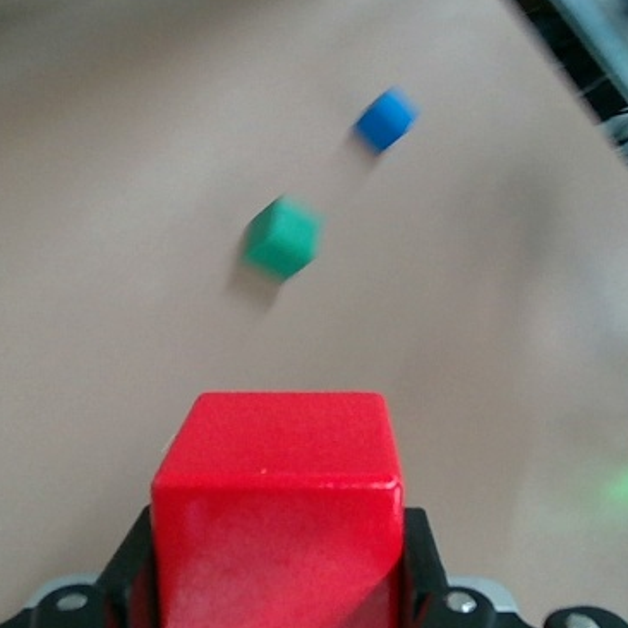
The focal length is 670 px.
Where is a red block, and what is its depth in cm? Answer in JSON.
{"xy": [277, 532], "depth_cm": 12.8}
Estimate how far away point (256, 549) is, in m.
0.13
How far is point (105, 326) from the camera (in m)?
0.51
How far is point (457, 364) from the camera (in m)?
0.78
